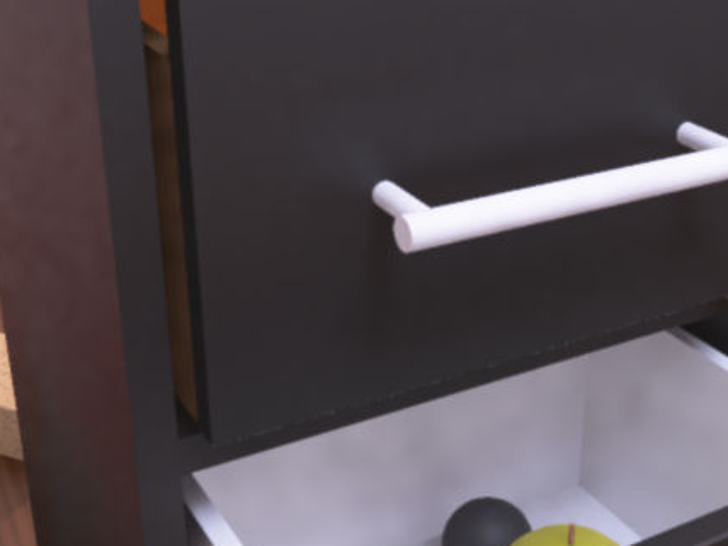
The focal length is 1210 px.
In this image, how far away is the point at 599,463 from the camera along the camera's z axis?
0.61m

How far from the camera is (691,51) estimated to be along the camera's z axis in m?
0.41

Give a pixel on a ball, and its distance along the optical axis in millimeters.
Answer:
[480,538], 536 millimeters

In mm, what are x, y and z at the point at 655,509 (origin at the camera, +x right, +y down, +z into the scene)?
(140, 114, 574)

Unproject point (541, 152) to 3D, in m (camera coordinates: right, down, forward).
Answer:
(0.059, -0.040, 0.397)

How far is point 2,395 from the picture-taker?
693mm

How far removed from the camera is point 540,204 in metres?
0.36

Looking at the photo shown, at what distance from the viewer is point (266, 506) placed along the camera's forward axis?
21.19 inches

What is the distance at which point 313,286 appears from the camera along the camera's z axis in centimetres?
37.5

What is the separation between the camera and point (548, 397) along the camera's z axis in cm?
59.6

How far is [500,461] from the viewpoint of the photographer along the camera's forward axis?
597 millimetres
